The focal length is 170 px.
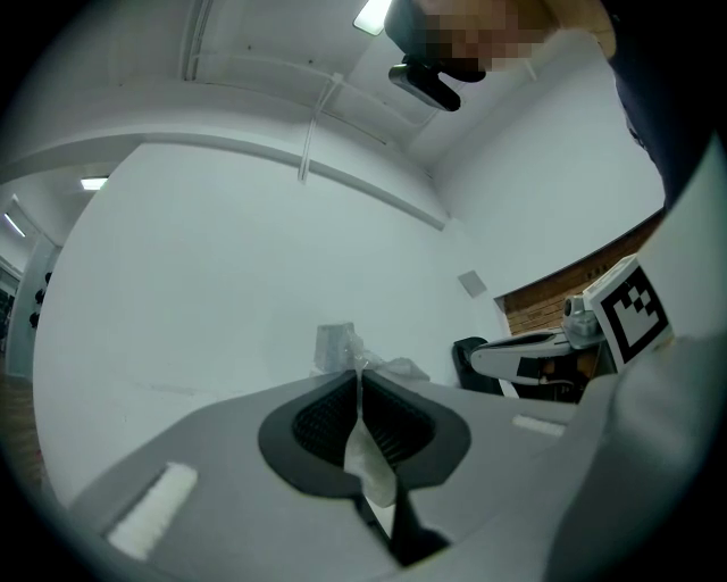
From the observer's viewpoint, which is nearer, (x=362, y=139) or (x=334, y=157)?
(x=334, y=157)

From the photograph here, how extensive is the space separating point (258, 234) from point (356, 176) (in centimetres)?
71.3

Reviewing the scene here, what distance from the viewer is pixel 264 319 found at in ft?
1.591

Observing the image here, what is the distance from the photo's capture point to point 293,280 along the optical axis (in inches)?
22.96

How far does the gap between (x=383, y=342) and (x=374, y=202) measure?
84.7 cm

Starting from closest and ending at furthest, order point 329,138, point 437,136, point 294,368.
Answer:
point 294,368 → point 329,138 → point 437,136

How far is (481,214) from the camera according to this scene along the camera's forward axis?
50.96 inches

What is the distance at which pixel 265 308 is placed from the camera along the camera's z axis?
0.499m

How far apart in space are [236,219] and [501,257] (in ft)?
5.544

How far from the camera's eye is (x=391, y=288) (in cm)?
81.6

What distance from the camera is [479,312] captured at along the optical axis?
1.199m

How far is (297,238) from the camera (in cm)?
65.0

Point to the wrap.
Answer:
(367, 456)

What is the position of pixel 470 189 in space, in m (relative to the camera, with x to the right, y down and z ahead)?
(1.097, -0.992, 1.392)

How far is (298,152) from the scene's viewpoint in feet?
2.547

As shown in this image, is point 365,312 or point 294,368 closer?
point 294,368

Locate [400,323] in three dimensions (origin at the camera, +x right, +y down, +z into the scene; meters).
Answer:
(0.182, 0.160, 0.765)

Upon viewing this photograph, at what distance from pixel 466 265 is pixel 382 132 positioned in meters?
1.789
